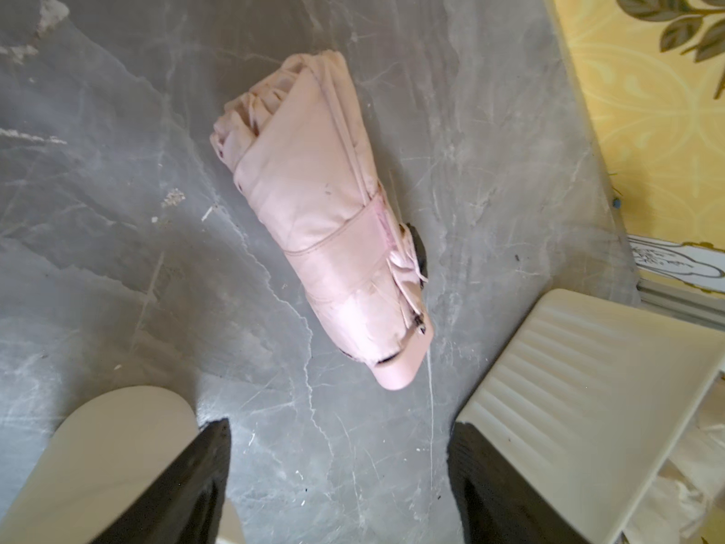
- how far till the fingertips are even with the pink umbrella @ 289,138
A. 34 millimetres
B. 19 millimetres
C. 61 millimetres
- C. 61 millimetres
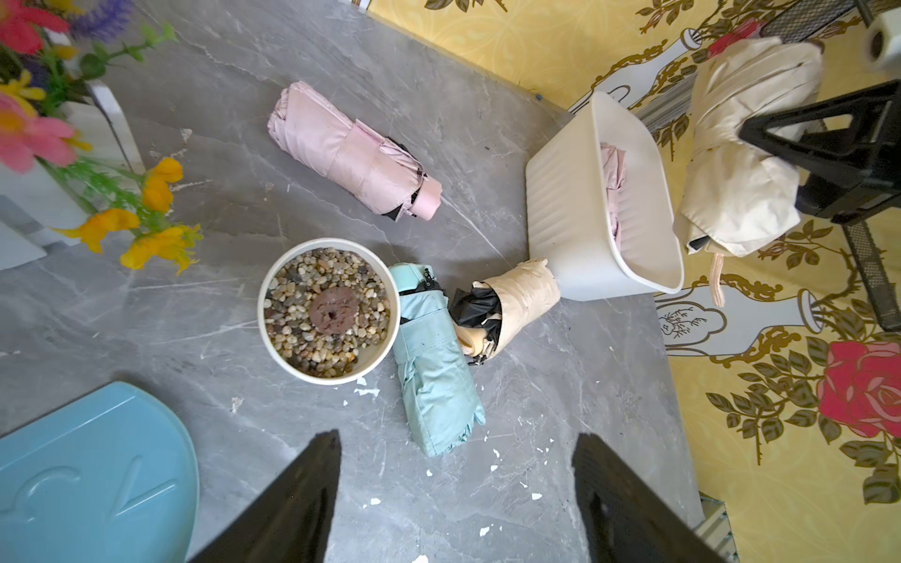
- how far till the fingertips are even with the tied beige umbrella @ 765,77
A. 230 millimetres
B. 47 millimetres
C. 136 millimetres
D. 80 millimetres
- A. 230 millimetres
